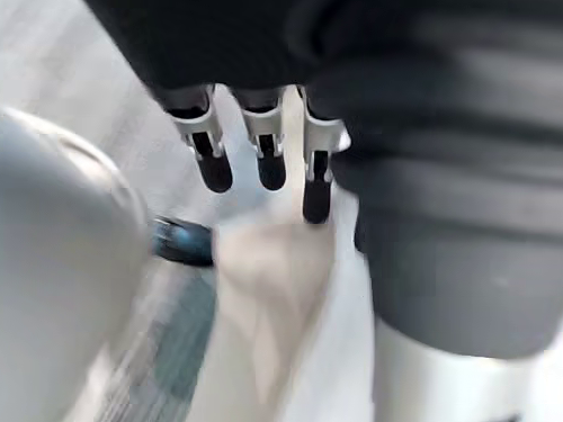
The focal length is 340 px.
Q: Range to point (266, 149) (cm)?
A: 16.5 centimeters
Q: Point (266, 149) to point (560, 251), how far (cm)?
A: 12.8 centimeters
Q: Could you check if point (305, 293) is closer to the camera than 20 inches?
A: yes
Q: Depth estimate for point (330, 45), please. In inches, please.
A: 2.4 inches
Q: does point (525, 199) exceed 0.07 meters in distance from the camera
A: no
